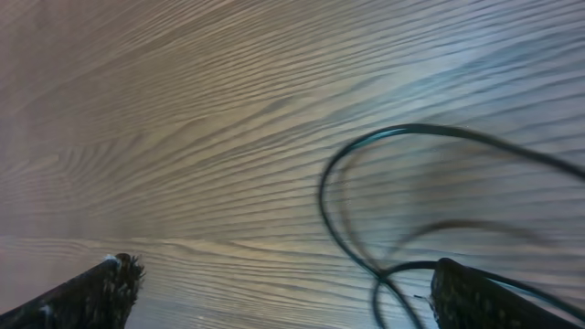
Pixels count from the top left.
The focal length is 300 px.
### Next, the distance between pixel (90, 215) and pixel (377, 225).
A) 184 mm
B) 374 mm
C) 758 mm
B

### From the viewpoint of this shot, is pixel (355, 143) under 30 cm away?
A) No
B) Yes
B

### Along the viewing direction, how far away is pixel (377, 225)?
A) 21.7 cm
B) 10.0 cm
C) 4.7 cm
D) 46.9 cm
A

